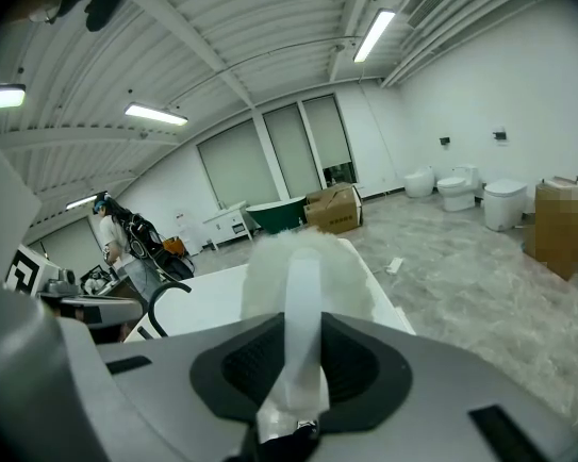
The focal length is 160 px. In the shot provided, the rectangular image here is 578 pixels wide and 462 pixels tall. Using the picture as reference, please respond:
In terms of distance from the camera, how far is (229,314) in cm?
116.5

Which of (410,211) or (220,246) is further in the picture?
(220,246)

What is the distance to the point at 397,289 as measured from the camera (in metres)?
1.072

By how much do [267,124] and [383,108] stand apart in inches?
104.97

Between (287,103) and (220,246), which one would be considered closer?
(287,103)

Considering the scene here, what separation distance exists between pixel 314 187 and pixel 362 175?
116.6 cm

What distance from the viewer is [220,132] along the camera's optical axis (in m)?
3.379

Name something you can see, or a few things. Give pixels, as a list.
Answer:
- handle (301, 286)

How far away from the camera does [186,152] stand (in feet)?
11.557

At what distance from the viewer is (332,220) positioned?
2294mm

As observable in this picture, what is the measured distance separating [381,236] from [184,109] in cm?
394.6

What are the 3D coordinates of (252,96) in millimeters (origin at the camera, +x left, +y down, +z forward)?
(815, -2830, 2808)

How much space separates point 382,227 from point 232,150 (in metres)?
3.600

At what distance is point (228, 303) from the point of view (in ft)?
3.783

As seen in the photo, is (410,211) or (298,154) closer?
(410,211)

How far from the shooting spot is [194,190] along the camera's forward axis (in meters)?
3.829

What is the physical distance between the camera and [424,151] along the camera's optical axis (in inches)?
99.77

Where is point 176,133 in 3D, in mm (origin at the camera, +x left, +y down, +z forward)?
(2616, -2217, 3001)
